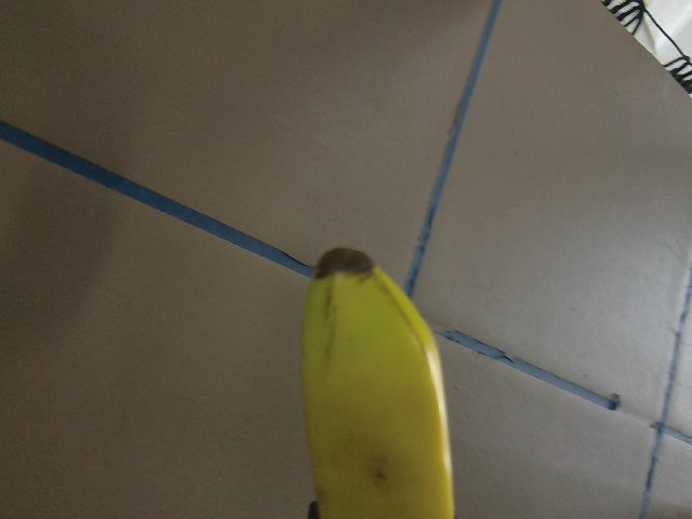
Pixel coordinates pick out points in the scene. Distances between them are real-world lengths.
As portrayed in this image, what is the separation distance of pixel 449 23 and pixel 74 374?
1.321 ft

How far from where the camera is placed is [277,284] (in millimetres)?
370

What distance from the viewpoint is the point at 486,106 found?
1.519 ft

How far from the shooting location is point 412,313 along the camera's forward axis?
153 mm

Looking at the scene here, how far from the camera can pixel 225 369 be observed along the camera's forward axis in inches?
13.88

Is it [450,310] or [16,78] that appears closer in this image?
[16,78]

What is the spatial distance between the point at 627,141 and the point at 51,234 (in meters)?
0.57

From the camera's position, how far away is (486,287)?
466 mm

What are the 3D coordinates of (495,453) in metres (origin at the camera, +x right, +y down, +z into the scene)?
(0.140, 0.180, 0.473)

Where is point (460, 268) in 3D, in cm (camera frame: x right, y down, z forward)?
(10.2, 0.6, 45.1)

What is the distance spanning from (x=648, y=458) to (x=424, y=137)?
0.47 meters

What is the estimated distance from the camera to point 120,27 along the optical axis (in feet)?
1.04

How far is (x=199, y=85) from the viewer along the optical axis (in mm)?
342

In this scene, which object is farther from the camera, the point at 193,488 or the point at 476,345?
the point at 476,345

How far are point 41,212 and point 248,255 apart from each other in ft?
0.42

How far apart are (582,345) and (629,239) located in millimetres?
138

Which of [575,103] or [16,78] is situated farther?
[575,103]

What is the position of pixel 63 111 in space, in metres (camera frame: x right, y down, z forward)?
(-0.172, -0.091, 0.304)

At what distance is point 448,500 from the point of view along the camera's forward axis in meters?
0.13

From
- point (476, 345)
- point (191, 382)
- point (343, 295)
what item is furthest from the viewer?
point (476, 345)

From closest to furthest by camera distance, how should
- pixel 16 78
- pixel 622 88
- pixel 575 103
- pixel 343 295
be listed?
pixel 343 295 < pixel 16 78 < pixel 575 103 < pixel 622 88

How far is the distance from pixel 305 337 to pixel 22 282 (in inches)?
9.32

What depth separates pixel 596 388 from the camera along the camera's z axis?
0.54 m
